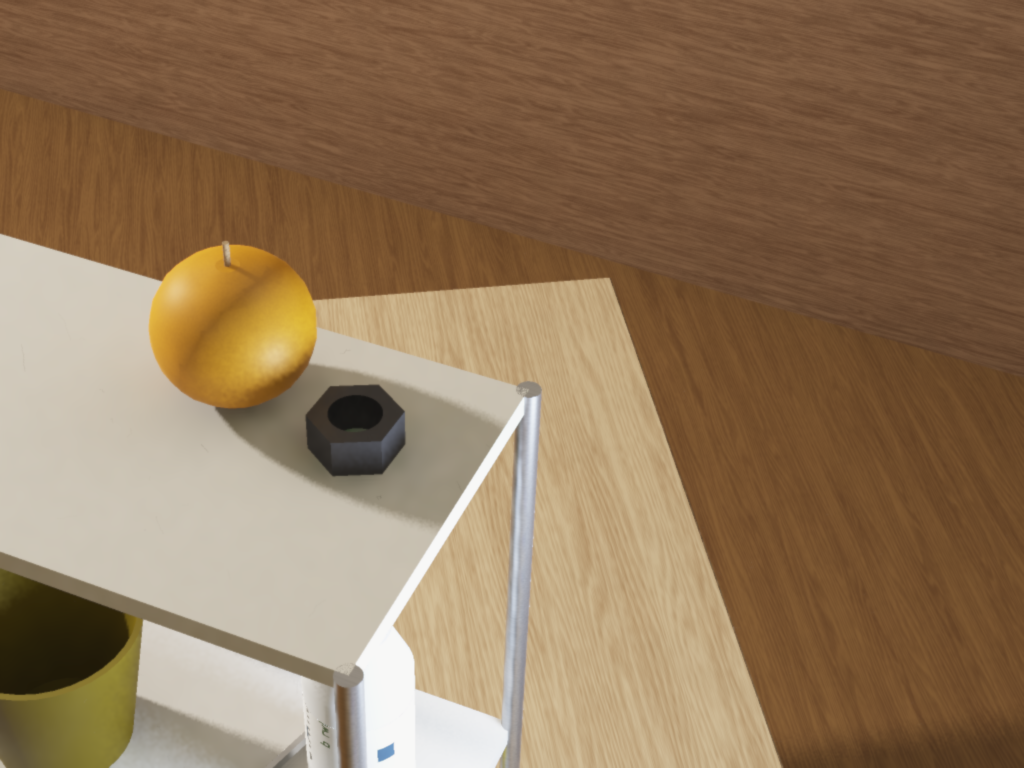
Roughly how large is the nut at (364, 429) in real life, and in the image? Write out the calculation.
Real span ≈ 3.6 cm
Edges: (306, 431), (404, 428)
Apparent span = √((404 − 306)² + (431 − 428)²) = 98 px
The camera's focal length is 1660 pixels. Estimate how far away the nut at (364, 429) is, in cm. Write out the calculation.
Depth = focal length × real span / apparent span = 1660 × 3.6 / 98 = 61.0 cm
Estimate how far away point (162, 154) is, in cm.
340.0
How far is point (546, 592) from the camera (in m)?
1.440
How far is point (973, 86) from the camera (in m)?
2.656
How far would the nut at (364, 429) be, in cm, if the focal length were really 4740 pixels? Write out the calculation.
Depth = focal length × real span / apparent span = 4740 × 3.6 / 98 = 174.1 cm
